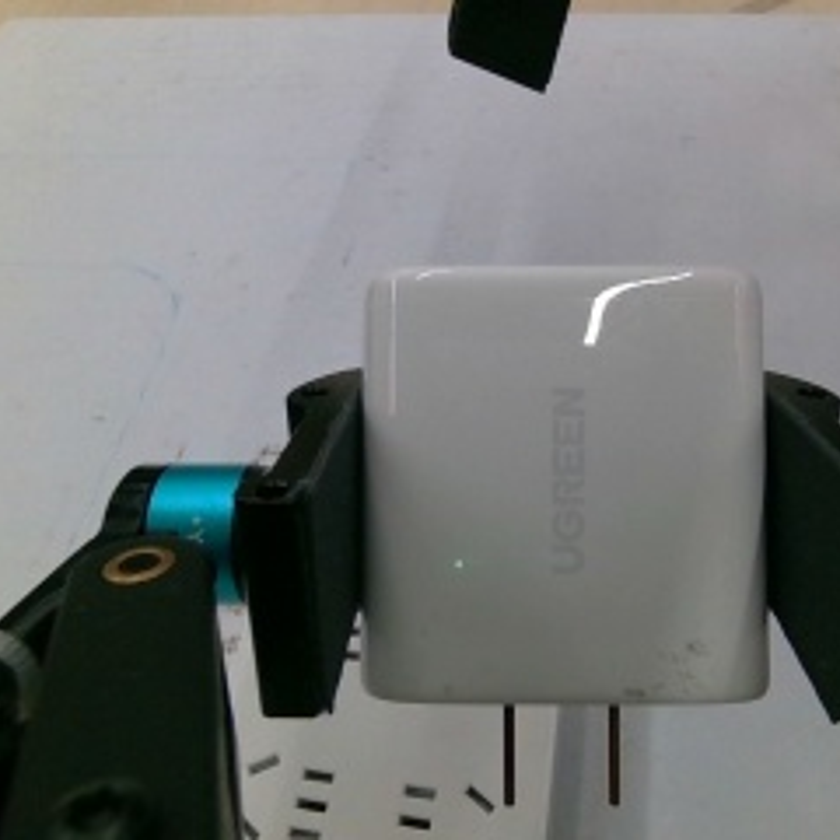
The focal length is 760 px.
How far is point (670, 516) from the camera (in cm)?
7.7
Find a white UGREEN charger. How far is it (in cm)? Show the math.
Position in the image: (565, 379)
Edges: (565, 271), (565, 701)
Size in the image = 701 - 271 = 430 px
Real size ≈ 4.4 cm
Distance = focal length · real size / size in the image = 760 · 4.4 / 430 = 7.8 cm
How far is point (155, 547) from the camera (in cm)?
6.7
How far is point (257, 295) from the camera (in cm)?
30.7
